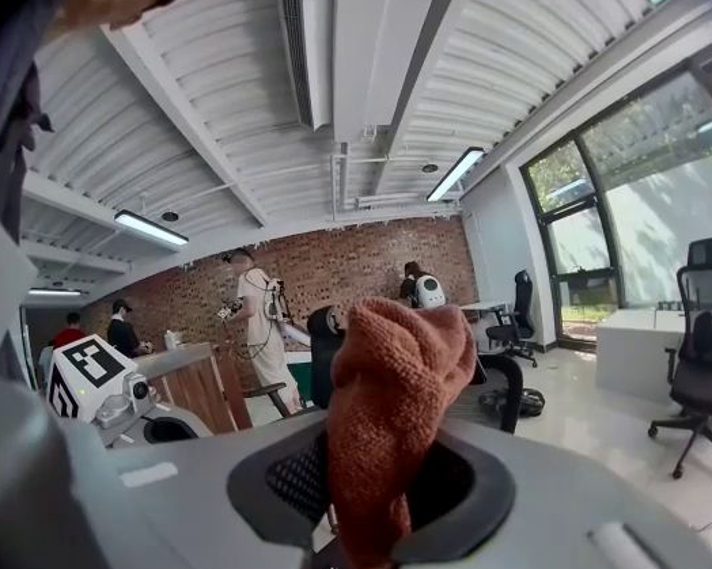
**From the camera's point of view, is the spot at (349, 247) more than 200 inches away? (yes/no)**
no

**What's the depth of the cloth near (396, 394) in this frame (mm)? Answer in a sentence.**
The z-distance from the camera to the cloth near (396, 394) is 61 millimeters.

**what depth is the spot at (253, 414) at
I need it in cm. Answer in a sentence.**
Looking through the camera, the spot at (253, 414) is about 216.1 centimeters away.

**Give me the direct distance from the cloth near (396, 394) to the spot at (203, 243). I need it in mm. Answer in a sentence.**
The distance separating the cloth near (396, 394) and the spot at (203, 243) is roughly 4123 millimeters.

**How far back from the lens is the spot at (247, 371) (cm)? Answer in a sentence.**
Relative to the camera, the spot at (247, 371) sits at a depth of 288.3 centimeters.

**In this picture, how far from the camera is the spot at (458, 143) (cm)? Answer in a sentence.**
The spot at (458, 143) appears at a camera distance of 224.6 centimeters.

